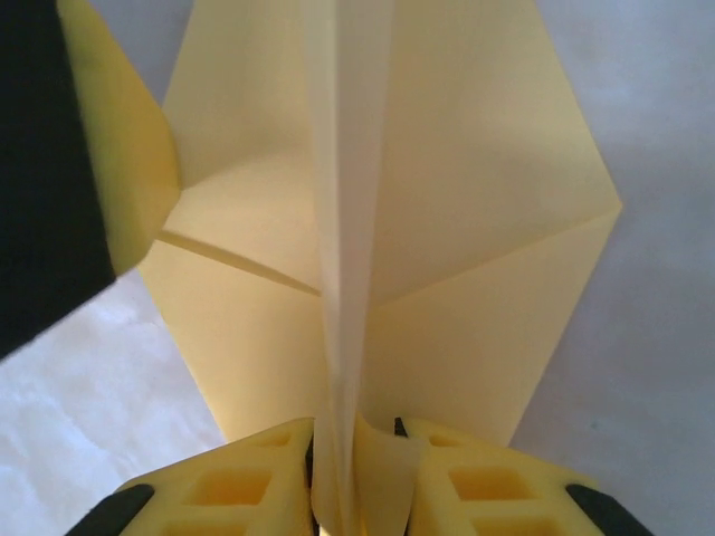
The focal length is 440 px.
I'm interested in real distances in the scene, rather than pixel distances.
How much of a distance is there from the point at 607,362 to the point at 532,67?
57 mm

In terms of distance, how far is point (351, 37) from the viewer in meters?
0.087

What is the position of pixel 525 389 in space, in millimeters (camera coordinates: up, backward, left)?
(-23, -87, -34)

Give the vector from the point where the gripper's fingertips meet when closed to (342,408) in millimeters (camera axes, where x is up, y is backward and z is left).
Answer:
(5, -4, 4)

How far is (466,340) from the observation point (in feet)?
0.294

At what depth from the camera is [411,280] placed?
0.092 metres

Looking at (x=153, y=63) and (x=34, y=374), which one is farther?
(x=34, y=374)

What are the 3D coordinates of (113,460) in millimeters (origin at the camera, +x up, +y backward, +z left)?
(-54, -125, 70)

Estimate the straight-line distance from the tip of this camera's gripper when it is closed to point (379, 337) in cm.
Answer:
2.2

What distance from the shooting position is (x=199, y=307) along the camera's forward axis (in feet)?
0.352

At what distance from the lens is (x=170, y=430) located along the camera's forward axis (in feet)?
0.385

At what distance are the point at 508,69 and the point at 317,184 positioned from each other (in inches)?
1.70

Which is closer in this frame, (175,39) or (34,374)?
(175,39)

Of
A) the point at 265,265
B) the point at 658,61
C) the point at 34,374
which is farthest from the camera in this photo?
the point at 34,374

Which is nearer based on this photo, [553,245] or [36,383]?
[553,245]

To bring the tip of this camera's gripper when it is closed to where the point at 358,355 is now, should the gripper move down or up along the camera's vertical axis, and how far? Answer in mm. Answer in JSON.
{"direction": "up", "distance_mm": 17}

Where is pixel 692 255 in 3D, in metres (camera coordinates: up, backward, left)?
(0.003, -0.077, -0.059)

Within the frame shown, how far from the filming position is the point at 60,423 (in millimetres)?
130

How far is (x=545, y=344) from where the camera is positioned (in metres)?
0.085

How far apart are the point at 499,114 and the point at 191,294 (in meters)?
0.080

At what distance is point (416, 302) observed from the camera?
92mm

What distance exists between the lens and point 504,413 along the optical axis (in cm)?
8.9

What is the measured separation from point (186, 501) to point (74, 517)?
0.104m

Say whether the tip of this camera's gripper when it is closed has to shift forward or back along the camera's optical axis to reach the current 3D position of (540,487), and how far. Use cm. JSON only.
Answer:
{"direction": "back", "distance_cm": 3.1}

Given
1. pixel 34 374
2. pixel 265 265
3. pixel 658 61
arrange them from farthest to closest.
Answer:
pixel 34 374, pixel 265 265, pixel 658 61

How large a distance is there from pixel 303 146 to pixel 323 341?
4.3 cm
